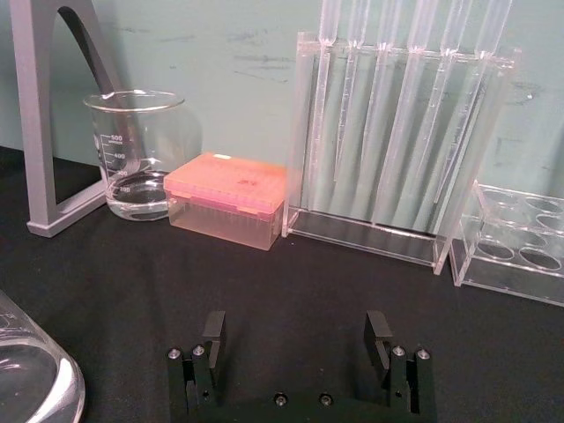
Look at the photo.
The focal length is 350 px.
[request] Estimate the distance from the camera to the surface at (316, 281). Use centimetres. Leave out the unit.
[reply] 29.9
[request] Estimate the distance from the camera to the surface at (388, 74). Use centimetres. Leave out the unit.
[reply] 31.8
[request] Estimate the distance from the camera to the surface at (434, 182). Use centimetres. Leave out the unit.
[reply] 35.2
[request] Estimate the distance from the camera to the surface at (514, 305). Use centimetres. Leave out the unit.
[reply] 28.4
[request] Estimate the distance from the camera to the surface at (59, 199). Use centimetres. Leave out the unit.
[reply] 39.6
